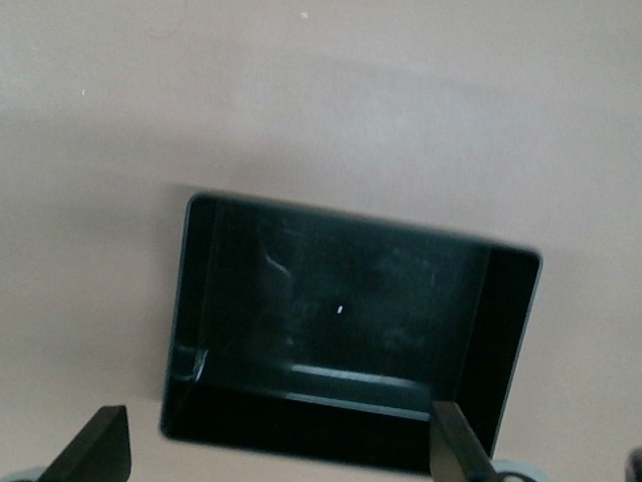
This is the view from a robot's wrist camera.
Query: How much distance separates the camera from the spot at (x=570, y=390), in inches?
Result: about 23.2 inches
Query: Looking at this photo, what's the depth of the spot at (x=492, y=251), in inches?
Result: about 21.6 inches
Query: Depth reading at the spot at (x=620, y=432), in inches?
Result: about 23.6 inches
Query: How far from the camera would you say the spot at (x=329, y=416) is, in inches?
Result: about 22.3 inches
Query: how far away is the spot at (x=287, y=128) from the camera in this shot
Use inches.
Result: about 20.7 inches
Query: depth of the spot at (x=311, y=424)
Use inches.
Result: about 21.6 inches
Query: distance from camera to the spot at (x=190, y=157), in inches?
Result: about 20.9 inches
